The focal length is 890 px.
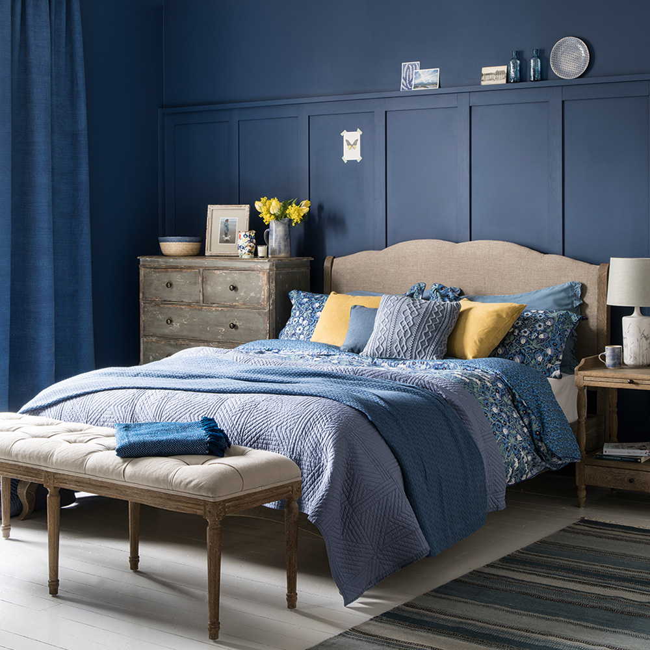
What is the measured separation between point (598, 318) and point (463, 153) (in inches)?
47.0

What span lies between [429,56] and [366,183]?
0.80m

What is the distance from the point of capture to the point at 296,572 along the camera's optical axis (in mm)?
2934

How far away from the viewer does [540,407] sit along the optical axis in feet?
12.8

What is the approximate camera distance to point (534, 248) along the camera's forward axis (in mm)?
4801

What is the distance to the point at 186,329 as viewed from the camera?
5414 millimetres

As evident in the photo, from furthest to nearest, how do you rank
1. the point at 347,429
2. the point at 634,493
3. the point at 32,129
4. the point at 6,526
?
the point at 32,129
the point at 634,493
the point at 6,526
the point at 347,429

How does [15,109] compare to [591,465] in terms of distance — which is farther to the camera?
[15,109]

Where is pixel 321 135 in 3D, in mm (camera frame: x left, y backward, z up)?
(22, -5441, 1155)

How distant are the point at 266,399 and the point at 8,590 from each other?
3.53 ft

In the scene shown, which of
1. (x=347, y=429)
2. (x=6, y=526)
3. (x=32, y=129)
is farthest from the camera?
(x=32, y=129)

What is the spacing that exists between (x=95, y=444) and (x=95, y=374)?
1.07m

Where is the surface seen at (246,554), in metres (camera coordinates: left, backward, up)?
(0.30, -3.38, -0.87)

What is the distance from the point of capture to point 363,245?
5.36m

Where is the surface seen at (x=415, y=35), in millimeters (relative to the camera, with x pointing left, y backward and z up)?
(-514, -5094, 1653)

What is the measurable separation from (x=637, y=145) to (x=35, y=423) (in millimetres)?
3152

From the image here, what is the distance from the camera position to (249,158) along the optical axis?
18.8 feet

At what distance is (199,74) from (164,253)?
1.25 meters

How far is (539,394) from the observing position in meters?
3.94

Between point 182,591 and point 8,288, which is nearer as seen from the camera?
point 182,591

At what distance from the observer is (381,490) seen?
291 cm

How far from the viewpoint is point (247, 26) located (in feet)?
18.7
